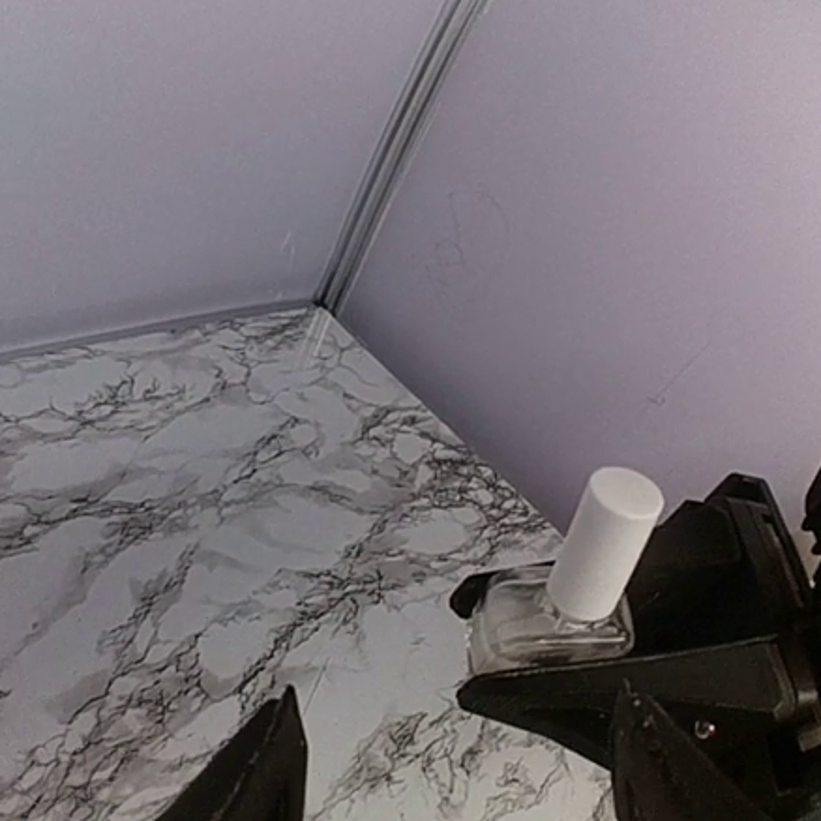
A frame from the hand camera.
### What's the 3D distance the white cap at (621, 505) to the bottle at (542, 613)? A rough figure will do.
4 cm

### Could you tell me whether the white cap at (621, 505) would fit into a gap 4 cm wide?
yes

